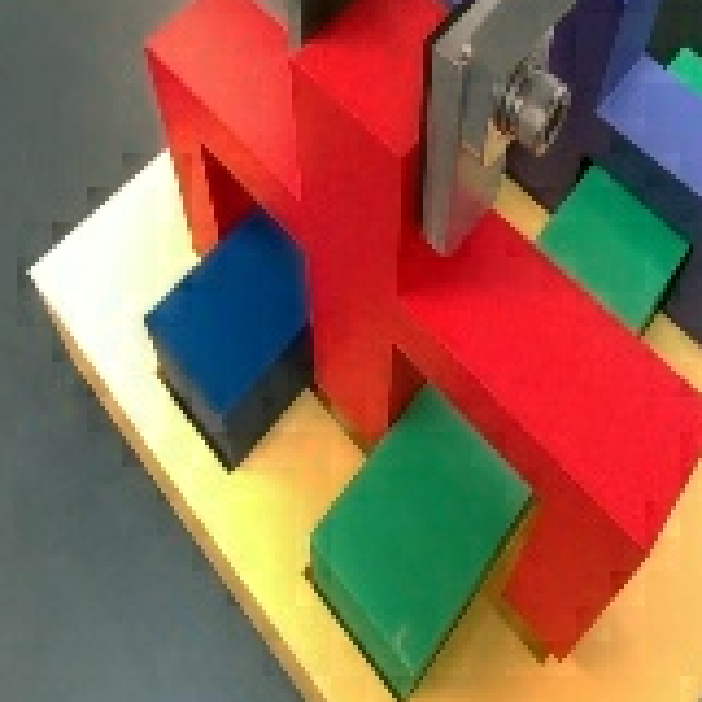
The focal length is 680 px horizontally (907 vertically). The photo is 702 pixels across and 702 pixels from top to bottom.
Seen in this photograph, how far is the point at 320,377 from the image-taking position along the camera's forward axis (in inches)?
8.21

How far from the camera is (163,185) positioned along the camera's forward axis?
0.261 metres

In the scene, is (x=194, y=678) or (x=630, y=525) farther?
(x=194, y=678)

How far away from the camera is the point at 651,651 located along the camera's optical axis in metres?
0.196

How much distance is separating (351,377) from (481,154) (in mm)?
85

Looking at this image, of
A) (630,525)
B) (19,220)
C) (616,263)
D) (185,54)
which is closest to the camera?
(630,525)

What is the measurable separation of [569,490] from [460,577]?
0.050 metres

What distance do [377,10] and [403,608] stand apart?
107mm

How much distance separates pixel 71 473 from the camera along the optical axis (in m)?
0.273

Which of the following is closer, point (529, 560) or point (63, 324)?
point (529, 560)

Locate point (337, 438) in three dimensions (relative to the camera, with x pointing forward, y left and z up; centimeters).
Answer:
(22.1, 0.4, -2.1)

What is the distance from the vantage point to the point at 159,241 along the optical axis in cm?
25.1

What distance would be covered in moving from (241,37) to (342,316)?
0.064 m

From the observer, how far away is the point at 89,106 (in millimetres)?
349

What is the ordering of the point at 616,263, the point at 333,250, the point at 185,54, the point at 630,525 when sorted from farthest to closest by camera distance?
the point at 616,263, the point at 185,54, the point at 333,250, the point at 630,525

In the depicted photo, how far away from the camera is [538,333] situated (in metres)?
0.143

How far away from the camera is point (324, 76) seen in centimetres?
12.8

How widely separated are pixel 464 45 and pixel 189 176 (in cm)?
12.4

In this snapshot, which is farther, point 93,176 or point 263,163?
point 93,176

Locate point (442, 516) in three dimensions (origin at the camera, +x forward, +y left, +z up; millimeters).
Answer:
(182, -24, -33)

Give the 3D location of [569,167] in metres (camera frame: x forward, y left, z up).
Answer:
(0.239, -0.078, 0.049)

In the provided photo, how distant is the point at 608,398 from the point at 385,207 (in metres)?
0.053

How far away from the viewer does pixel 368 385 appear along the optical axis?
0.184 m
